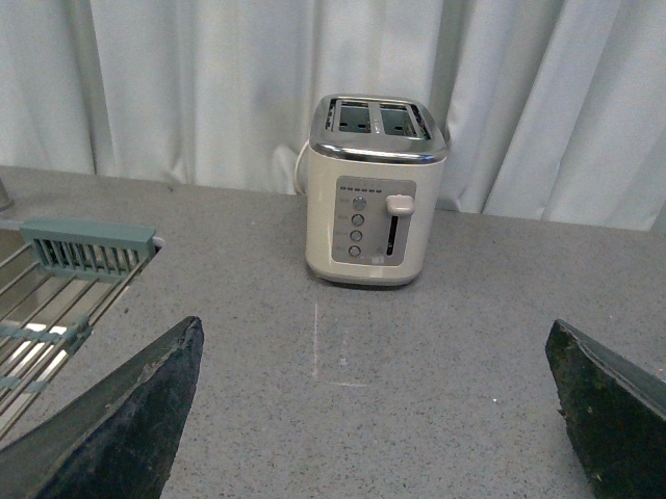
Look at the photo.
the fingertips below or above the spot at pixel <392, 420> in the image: Above.
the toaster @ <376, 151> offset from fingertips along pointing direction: 33.6 cm.
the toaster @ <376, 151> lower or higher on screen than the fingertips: Higher.
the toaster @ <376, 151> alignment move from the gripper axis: Right: 3.4 cm and down: 5.1 cm.
